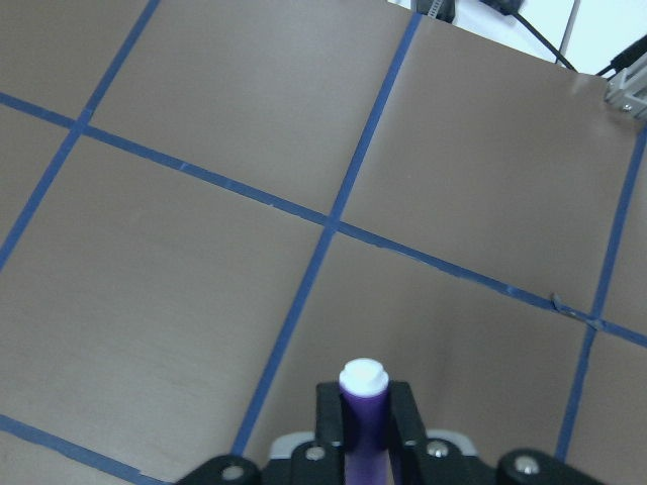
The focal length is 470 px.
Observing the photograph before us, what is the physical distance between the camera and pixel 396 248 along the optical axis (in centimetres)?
40.6

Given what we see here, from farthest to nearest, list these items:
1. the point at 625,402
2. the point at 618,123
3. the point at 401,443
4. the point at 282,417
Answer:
the point at 618,123 → the point at 625,402 → the point at 282,417 → the point at 401,443

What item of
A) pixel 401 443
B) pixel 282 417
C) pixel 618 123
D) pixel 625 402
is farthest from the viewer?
pixel 618 123

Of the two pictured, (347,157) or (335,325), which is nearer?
(335,325)

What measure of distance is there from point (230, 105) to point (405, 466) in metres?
0.380

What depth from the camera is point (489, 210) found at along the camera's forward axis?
1.388 ft

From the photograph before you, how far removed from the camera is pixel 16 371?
1.152ft

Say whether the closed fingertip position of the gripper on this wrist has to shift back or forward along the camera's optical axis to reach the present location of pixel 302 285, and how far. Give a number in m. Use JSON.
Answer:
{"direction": "forward", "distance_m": 0.229}

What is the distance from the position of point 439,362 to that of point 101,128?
0.351 meters

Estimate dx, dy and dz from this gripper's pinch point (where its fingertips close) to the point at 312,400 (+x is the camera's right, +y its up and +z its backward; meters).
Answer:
(-0.023, -0.064, -0.205)

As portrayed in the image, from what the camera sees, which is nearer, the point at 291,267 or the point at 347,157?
the point at 291,267

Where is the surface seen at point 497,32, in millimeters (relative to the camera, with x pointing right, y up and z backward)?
(180, 223, -492)

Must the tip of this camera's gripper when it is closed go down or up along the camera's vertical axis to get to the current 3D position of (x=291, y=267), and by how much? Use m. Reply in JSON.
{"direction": "up", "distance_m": 0.038}

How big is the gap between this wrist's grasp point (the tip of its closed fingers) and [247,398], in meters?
0.222

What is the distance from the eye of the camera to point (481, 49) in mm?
468

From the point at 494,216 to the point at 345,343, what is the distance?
0.177m

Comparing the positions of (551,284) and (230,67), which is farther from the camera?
(230,67)

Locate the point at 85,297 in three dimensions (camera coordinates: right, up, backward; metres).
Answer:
(-0.190, -0.042, -0.371)

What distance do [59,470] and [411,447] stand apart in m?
0.329

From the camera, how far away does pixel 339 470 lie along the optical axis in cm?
10.7

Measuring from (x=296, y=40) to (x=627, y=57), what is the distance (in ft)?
1.016

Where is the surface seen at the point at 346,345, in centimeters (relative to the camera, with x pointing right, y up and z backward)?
(1.6, -8.1, -37.9)

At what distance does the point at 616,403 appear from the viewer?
386mm

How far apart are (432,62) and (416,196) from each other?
14.4 centimetres

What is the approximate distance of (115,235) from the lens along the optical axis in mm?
386

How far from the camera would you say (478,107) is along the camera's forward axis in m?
0.451

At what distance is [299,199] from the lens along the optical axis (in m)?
0.409
